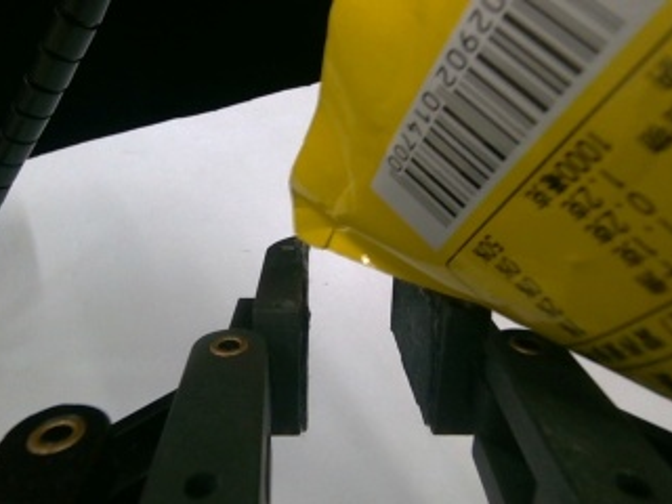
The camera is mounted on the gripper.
pixel <433, 408> vs the pouch at <544, 158> closest: pouch at <544, 158>
depth at pixel <343, 320> (centimetres): 25
distant one of pixel <437, 175>, pixel <169, 330>: pixel <169, 330>
spatial distance pixel <450, 215> to pixel <169, 330> (centimetres): 20
pixel <30, 316> depth estimate (centimetres): 24
pixel <450, 215> or pixel <78, 292> in front: pixel <450, 215>
